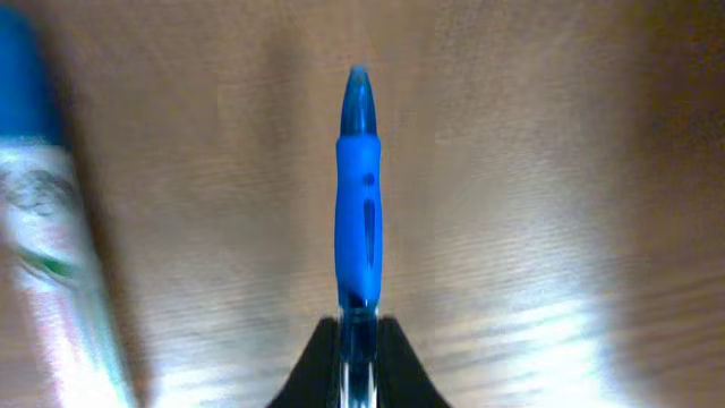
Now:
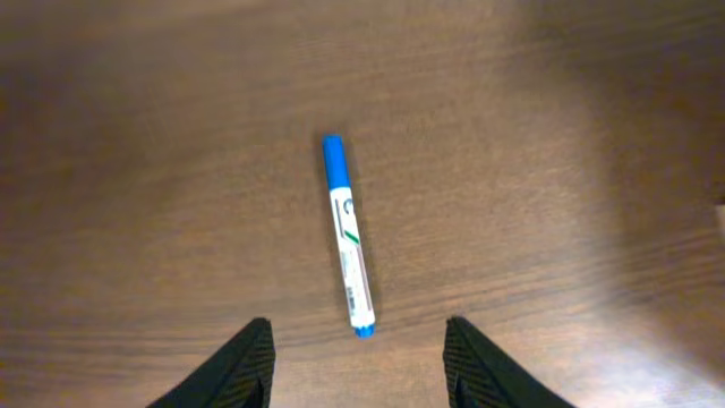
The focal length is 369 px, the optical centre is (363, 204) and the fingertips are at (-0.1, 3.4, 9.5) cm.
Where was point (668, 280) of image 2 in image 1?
[688, 343]
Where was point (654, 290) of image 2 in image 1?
[663, 358]
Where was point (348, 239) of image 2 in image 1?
[43, 271]
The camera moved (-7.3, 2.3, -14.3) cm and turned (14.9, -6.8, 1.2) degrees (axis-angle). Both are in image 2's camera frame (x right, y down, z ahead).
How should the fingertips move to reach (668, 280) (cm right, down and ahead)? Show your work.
Match in image 1: (688, 343)
Lens distortion: small
Without the rotation = (688, 343) rotated by (-14.9, 6.8, -1.2) degrees = (846, 489)
Shift in y = 489 - 280 = 209 px
Pixels from centre = 489 - 204 = 285 px
Depth = (focal length * move down - pixels from centre * move ahead) / shift = (369 * 2.3 - 285 * (-14.3)) / 209 = (848.7 - (-4075.5)) / 209 = 4924.2 / 209 = 23.6 cm
Right of the camera ≈ 19.8 cm
Down from the camera ≈ 4.9 cm
Offset = (right, down, depth) - fingertips = (19.8, 4.9, 23.6) - (-0.1, 3.4, 9.5) = (19.9, 1.5, 14.1) cm
Is that point where the fingertips would close? no
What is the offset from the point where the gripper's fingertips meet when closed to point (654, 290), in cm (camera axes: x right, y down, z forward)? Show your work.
Match in image 1: (663, 358)
Lens distortion: small
Without the rotation = (663, 358) rotated by (-14.9, 6.8, -1.2) degrees = (815, 510)
Shift in y = 510 - 290 = 220 px
Pixels from centre = 510 - 204 = 306 px
Depth = (focal length * move down - pixels from centre * move ahead) / shift = (369 * 2.3 - 306 * (-14.3)) / 220 = (848.7 - (-4375.8)) / 220 = 5224.5 / 220 = 23.7 cm
Right of the camera ≈ 18.9 cm
Down from the camera ≈ 5.6 cm
Offset = (right, down, depth) - fingertips = (18.9, 5.6, 23.7) - (-0.1, 3.4, 9.5) = (19.0, 2.2, 14.2) cm
Is that point where the fingertips would close? no
